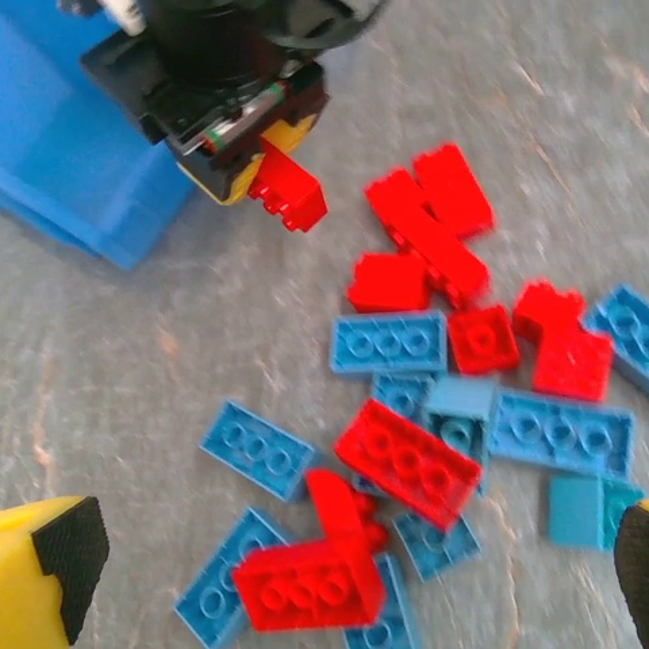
Operator: How far does the camera sit from the legos in cm? Leave out the unit.
Robot: 27.2
Operator: Which way must you shift to be aligned with the legos: left or right?
Robot: right
